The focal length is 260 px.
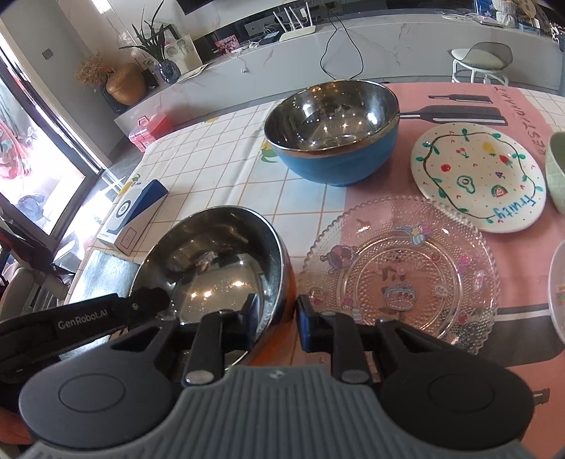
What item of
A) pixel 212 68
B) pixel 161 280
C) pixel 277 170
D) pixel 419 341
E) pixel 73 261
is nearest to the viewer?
pixel 419 341

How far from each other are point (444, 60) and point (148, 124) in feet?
5.916

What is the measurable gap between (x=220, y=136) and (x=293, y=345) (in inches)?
13.89

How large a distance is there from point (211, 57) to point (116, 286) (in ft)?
5.690

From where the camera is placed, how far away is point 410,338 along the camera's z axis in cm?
7.3

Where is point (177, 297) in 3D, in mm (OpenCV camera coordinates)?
(-74, 44, 183)

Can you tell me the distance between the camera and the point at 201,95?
1457 mm

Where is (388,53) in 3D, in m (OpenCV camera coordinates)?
(0.537, -0.897, 0.978)

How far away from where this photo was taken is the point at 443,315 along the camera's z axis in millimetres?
154

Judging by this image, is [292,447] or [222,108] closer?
[292,447]

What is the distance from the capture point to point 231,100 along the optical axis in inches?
57.20

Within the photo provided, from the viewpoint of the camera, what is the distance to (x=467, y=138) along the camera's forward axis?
8.75 inches

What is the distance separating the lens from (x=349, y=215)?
227 mm

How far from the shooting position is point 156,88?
1.613m

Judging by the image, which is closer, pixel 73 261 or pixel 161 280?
pixel 161 280

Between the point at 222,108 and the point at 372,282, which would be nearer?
the point at 372,282

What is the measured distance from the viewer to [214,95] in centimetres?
144.5

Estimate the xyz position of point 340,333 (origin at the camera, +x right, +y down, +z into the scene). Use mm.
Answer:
(20, 31, 80)

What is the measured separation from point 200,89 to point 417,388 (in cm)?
175.5

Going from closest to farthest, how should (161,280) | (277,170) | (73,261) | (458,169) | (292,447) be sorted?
(292,447) → (161,280) → (458,169) → (277,170) → (73,261)

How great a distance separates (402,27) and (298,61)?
1.896 feet

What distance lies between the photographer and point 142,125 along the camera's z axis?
1.547 m

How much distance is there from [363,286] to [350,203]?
0.277ft
